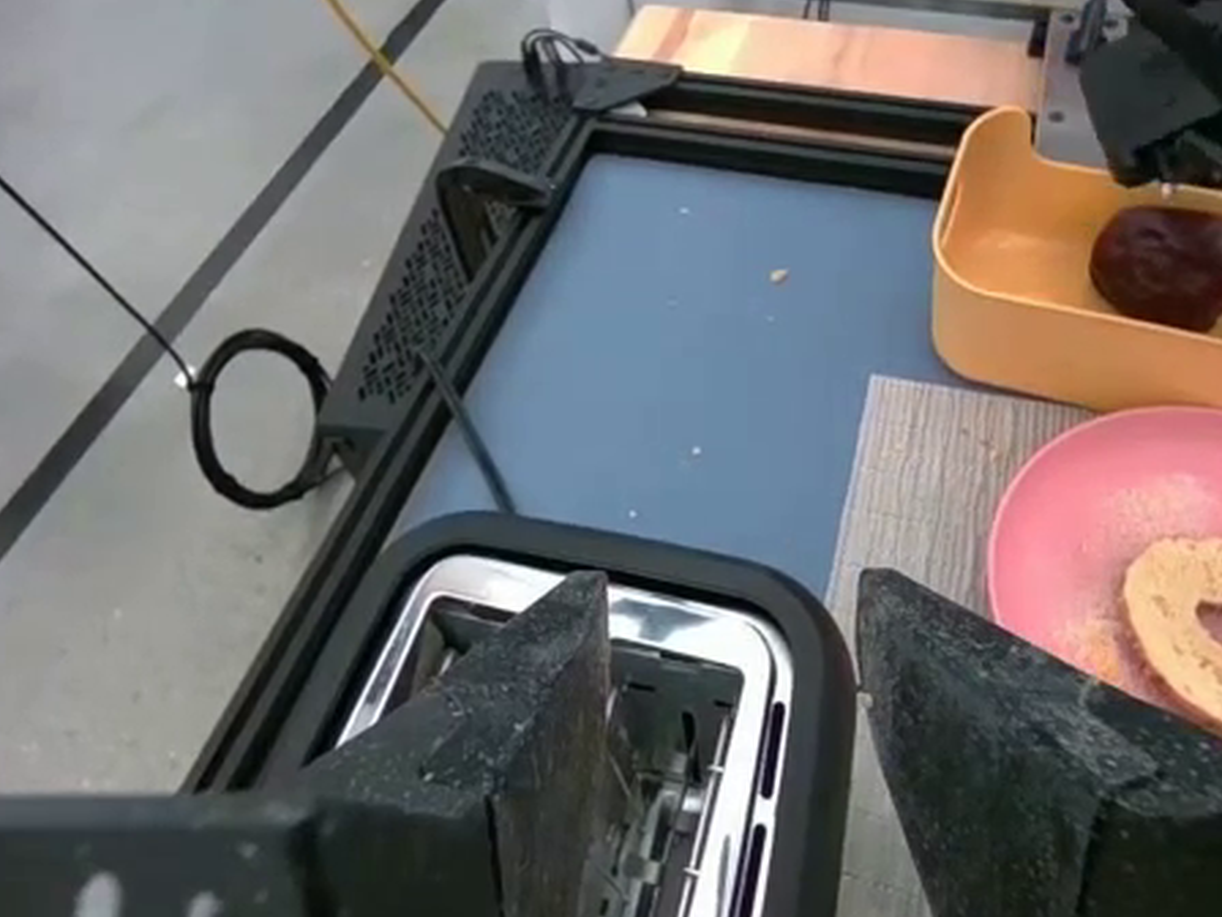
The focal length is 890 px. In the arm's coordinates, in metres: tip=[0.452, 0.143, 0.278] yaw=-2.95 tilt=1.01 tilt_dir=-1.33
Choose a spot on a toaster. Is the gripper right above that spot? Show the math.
Toaster: pixel (814, 760)
Spot straight below the gripper: (754, 830)
Error right in the picture ≈ 0.013 m
Error up in the picture ≈ 0.015 m
Picture right, in the arm's axes = (cos(yaw), sin(yaw)) = (cos(-2.95), sin(-2.95)) = (-0.982, -0.190)
Picture up, in the arm's axes = (-sin(yaw), cos(yaw)) = (0.190, -0.982)
Move = error right × picture right + error up × picture up = 0.013 × (-0.982, -0.190) + 0.015 × (0.190, -0.982) = (-0.010, -0.017) m
New position = tip + move = (0.452, 0.143) + (-0.010, -0.017) = (0.442, 0.126) m
Length of the move = √((-0.010)² + (-0.017)²) = 0.01972 m
Lined up (within 0.02 m)? 0.01972 < 0.02, so yes
